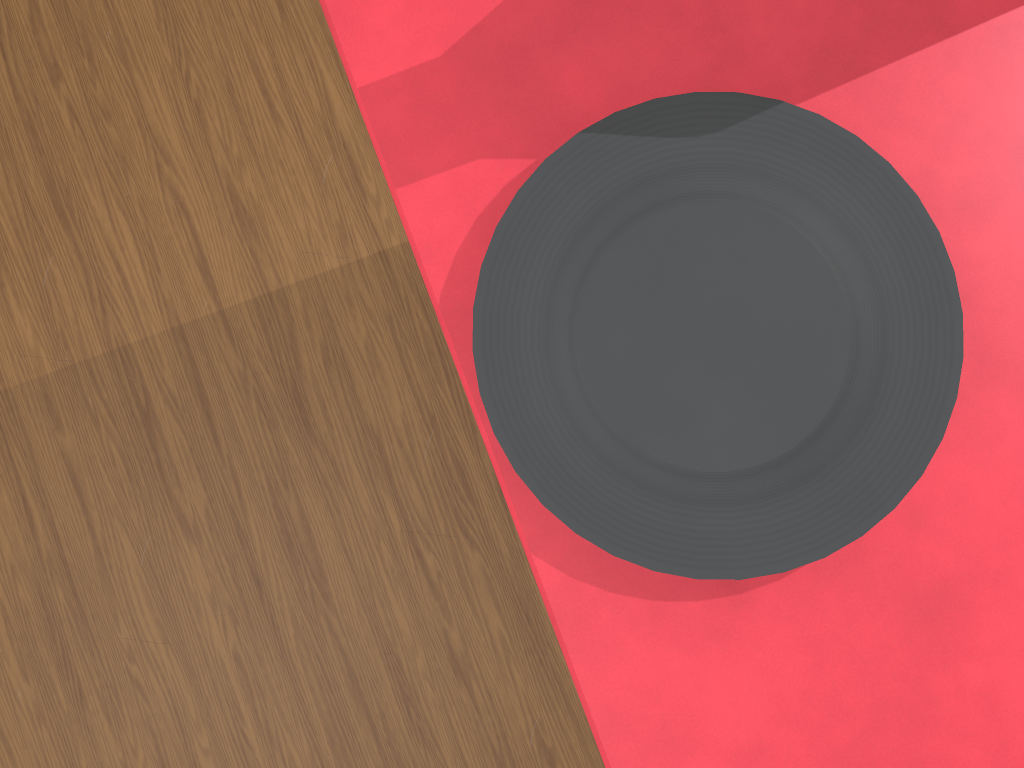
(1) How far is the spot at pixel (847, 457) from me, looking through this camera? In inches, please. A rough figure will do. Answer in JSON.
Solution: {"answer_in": 19}
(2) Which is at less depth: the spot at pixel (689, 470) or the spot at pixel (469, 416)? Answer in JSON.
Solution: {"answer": "spot at pixel (689, 470)"}
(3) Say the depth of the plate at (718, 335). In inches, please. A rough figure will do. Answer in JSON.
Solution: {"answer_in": 20}
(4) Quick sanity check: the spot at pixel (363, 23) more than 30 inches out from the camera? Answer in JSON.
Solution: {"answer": false}
